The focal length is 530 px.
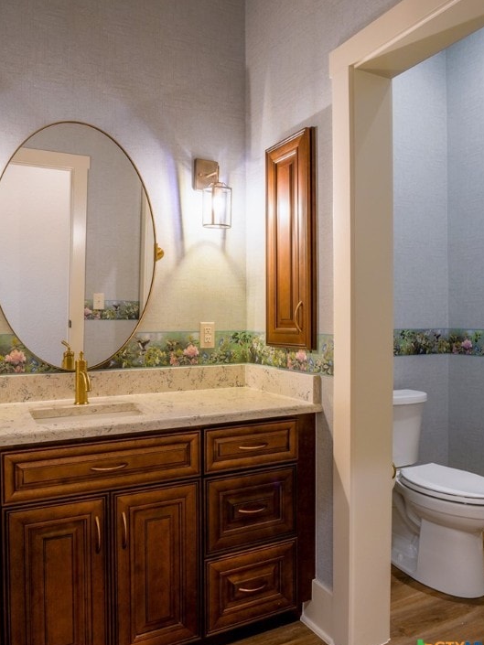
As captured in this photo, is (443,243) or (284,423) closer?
(284,423)

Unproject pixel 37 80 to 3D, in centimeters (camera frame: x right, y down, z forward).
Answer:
(-82, -97, 213)

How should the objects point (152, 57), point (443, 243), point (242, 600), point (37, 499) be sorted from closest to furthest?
point (37, 499) < point (242, 600) < point (152, 57) < point (443, 243)

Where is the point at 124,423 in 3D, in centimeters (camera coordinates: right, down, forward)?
(-38, 33, 172)

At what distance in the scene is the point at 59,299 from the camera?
215cm

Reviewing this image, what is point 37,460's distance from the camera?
5.29 ft

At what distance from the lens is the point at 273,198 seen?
7.60 ft

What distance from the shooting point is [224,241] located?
2.54 metres

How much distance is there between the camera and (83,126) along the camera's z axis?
2.21m

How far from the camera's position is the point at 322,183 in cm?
204

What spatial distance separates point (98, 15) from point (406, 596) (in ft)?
9.33

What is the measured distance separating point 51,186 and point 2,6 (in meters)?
0.71

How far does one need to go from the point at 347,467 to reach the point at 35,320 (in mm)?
1331

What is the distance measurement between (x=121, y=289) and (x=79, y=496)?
36.1 inches

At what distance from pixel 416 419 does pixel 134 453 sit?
1.63m

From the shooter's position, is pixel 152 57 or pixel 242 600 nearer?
pixel 242 600

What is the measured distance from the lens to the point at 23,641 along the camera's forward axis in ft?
5.27

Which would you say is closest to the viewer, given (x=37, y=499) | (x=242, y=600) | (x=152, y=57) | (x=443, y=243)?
(x=37, y=499)

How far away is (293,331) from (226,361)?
479 millimetres

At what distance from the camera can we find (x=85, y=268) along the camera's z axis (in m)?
2.20

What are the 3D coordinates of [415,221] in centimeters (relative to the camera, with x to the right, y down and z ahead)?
(100, -58, 304)

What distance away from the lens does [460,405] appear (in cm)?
312
